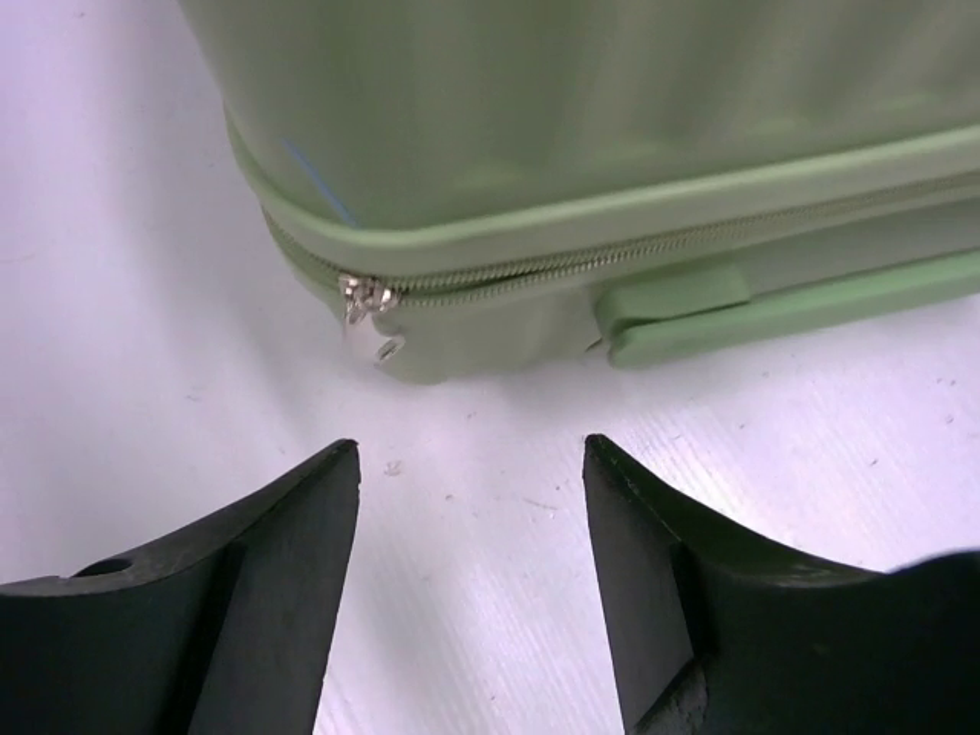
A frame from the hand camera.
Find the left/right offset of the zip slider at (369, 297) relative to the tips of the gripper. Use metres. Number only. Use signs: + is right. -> -0.024
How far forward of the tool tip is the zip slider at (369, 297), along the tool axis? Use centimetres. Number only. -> 2.7
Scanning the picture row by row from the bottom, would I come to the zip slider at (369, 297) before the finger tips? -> no
